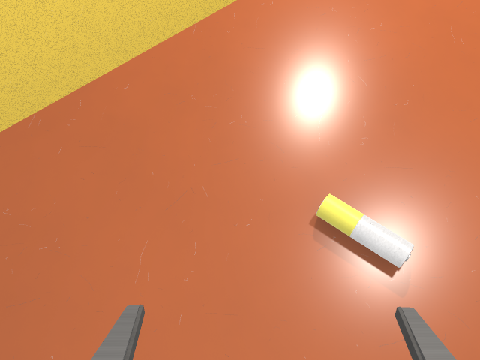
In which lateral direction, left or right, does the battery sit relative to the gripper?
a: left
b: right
b
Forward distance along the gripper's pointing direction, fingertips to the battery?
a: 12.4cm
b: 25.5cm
a
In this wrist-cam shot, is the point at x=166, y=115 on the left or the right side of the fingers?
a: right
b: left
b
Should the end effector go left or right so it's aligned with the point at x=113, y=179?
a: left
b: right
a
